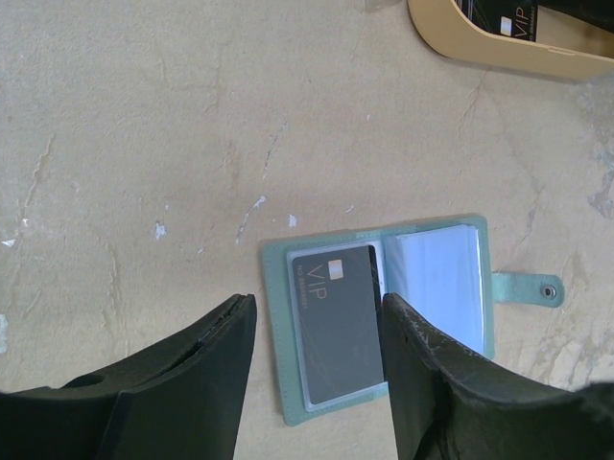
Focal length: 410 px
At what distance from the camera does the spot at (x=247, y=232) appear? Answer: ~9.1 in
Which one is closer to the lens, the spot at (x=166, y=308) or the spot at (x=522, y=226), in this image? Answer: the spot at (x=166, y=308)
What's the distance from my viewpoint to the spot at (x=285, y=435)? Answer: ~9.4 in
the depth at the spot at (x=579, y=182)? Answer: ~12.5 in
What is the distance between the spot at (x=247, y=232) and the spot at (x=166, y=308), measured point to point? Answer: ~2.3 in
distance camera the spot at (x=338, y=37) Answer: ~9.8 in
